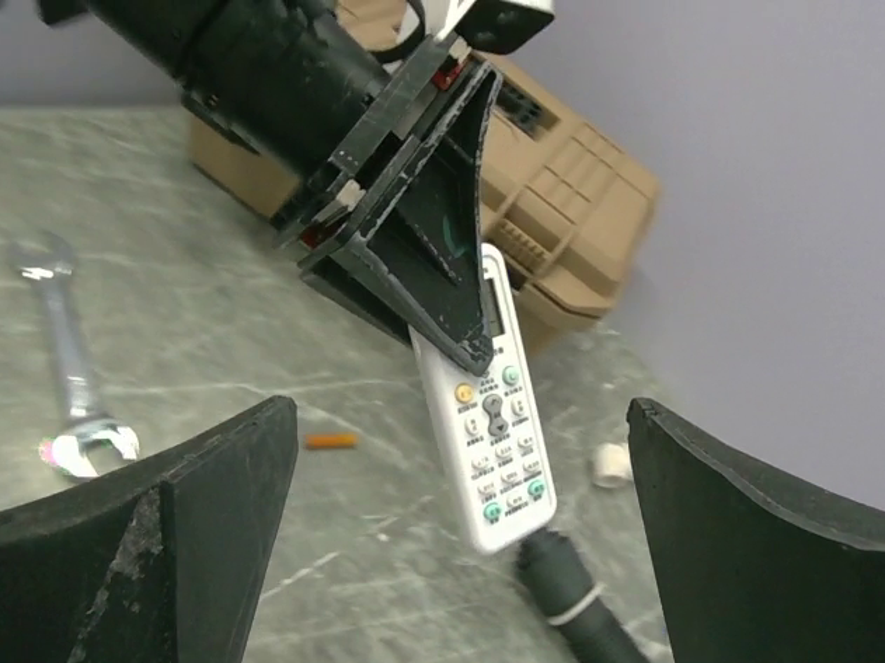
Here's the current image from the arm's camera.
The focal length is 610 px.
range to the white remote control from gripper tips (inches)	4
